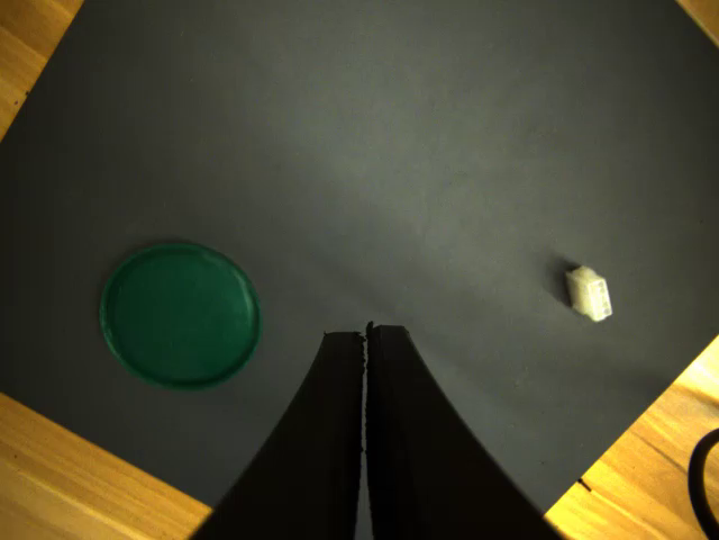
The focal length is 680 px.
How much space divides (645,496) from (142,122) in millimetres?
341

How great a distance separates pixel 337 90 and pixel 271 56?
0.03 m

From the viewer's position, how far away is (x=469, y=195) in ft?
1.11

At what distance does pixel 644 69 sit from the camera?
33.2 centimetres

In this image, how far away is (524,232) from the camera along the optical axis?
1.133 feet

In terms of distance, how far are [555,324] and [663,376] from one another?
7.1cm

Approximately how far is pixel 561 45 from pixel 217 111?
0.17 meters

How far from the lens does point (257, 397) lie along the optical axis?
1.172ft

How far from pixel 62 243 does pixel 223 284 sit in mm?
77

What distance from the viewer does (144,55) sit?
1.026 ft

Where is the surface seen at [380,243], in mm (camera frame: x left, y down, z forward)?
(-10, -13, 340)

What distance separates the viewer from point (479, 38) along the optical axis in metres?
0.32

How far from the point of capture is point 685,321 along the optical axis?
36.7 centimetres

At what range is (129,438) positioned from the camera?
354 millimetres

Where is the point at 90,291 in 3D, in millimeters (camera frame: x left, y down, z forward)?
(131, 11, 335)

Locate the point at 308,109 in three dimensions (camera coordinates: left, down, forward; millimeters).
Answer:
(24, -76, 324)

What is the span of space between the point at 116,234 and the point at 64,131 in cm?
5.2

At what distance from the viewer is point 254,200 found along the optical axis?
33.1cm
